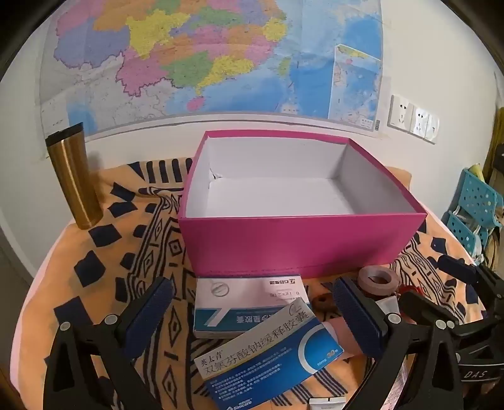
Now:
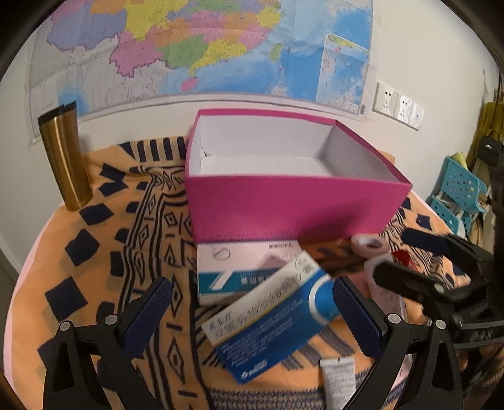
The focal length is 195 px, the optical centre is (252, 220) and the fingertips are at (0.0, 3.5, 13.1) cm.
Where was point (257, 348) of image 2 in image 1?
[243, 387]
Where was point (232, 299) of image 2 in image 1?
[227, 335]
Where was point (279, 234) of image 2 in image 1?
[281, 270]
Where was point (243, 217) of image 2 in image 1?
[244, 255]
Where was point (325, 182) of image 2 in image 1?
[334, 219]
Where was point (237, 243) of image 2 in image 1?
[238, 278]
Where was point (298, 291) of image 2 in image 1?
[289, 338]
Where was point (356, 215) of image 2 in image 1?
[365, 249]
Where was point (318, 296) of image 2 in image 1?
[309, 346]
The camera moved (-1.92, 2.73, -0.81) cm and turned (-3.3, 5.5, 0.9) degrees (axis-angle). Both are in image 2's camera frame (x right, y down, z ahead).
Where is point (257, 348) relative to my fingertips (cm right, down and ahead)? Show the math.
Same point in image 1: (243, 387)
Lens distortion: significant, but it mostly cancels in the depth
With the camera's turn undone = (243, 387) rotated by (3.3, -5.5, -0.9) degrees = (227, 370)
Parallax in x = 227 − 257 = -30 px
Pixels from centre = 227 − 252 = -25 px
Depth = (focal length × move right − pixels from centre × move ahead) ÷ parallax = (195 × (-1.92) − (-25) × (-0.81)) ÷ (-30) = (-374.4 − 20.25) ÷ (-30) = -394.65 ÷ (-30) = 13.2 cm
Right of the camera ≈ 0.4 cm
Down from the camera ≈ 10.2 cm
From the fingertips = (right, down, depth) − fingertips = (0.4, 10.2, 13.2) − (0.0, 3.5, 13.1) = (0.4, 6.7, 0.1) cm
Between the fingers? no
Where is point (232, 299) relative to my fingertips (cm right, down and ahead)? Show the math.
Same point in image 1: (227, 335)
Lens distortion: too large to triangulate
Estimated depth ≈ 17.2 cm
Right of the camera ≈ -1.9 cm
Down from the camera ≈ 7.4 cm
From the fingertips = (right, down, depth) − fingertips = (-1.9, 7.4, 17.2) − (0.0, 3.5, 13.1) = (-1.9, 3.9, 4.1) cm
Between the fingers? no
